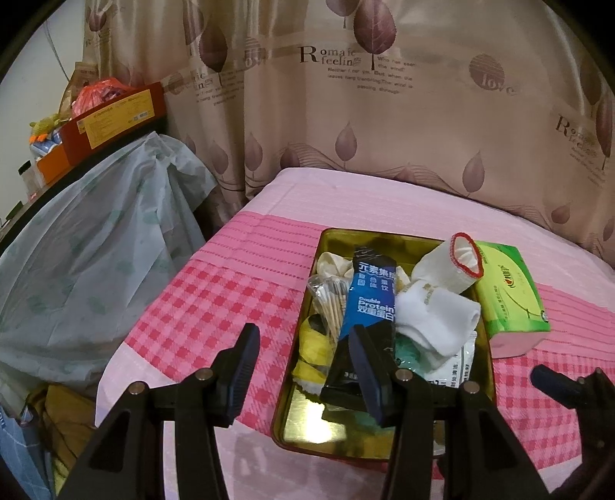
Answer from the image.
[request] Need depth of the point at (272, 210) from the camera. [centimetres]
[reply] 40.9 cm
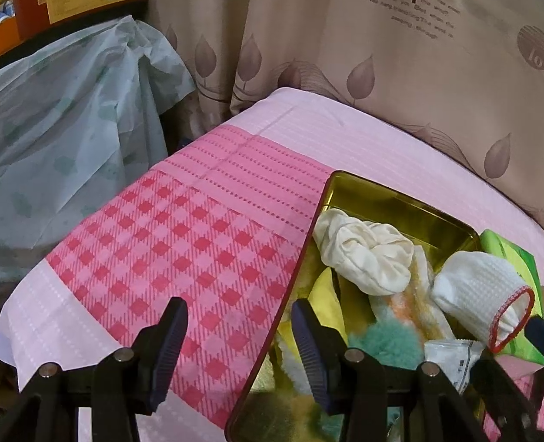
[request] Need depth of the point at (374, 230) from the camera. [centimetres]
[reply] 20.5 cm
